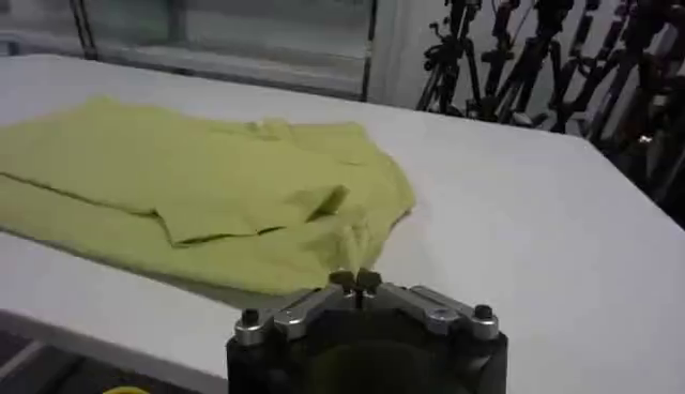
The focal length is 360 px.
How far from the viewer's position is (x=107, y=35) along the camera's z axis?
123.1cm

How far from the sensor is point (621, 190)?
47.4 cm

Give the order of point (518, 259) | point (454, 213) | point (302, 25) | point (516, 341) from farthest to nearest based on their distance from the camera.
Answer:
point (302, 25)
point (454, 213)
point (518, 259)
point (516, 341)

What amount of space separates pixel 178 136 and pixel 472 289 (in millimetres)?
411

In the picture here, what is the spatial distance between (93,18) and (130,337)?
4.596ft

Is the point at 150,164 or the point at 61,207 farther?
the point at 150,164

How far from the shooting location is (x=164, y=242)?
298mm

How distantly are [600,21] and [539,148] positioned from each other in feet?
3.961

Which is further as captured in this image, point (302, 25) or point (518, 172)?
point (302, 25)

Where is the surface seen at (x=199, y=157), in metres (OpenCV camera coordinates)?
(-0.178, -0.055, 0.427)

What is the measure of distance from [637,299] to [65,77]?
0.950 meters

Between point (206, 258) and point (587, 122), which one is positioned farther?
point (587, 122)

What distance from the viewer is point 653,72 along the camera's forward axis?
1.015 metres

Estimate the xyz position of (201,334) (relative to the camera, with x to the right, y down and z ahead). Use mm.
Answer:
(-95, 85, 230)

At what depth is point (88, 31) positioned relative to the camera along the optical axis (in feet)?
3.814

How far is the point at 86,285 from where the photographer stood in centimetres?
25.8

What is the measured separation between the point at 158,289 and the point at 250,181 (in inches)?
6.36

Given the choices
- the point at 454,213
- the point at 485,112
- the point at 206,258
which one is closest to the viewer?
the point at 206,258

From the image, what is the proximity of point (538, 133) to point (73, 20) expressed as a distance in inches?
80.82

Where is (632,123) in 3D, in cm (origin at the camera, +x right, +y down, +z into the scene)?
(87.3, -24.5, 107.3)

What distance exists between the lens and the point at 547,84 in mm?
1243

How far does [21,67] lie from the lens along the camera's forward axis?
2.362 feet

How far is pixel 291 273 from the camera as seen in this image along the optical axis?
0.275 meters
